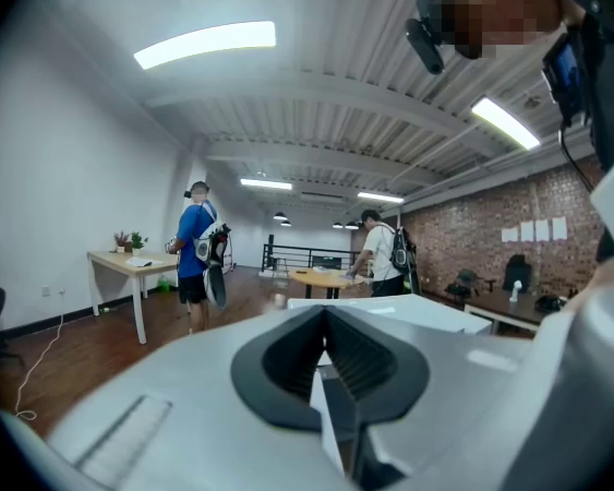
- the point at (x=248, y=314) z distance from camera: 7.0 ft
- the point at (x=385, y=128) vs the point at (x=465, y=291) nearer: The point at (x=385, y=128)
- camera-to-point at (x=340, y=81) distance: 3.6 ft
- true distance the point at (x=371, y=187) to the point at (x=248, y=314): 12.9 ft
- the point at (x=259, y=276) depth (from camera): 13.1 ft
